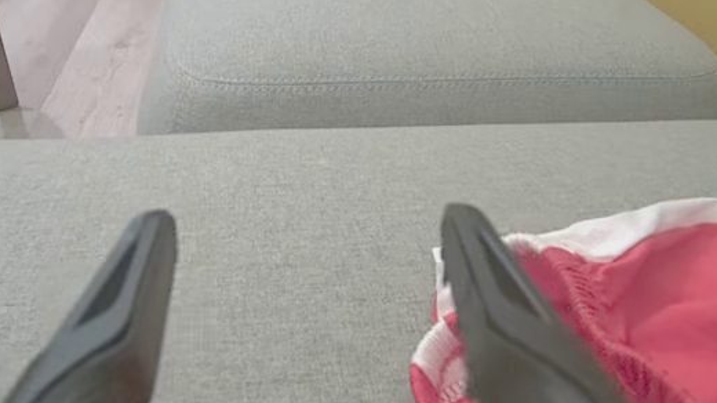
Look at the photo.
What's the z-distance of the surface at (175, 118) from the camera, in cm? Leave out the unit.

56.7

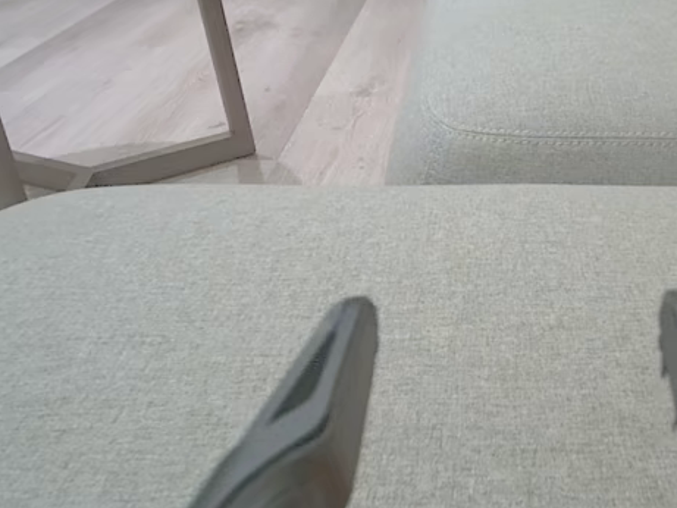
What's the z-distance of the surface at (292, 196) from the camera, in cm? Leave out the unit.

41.8

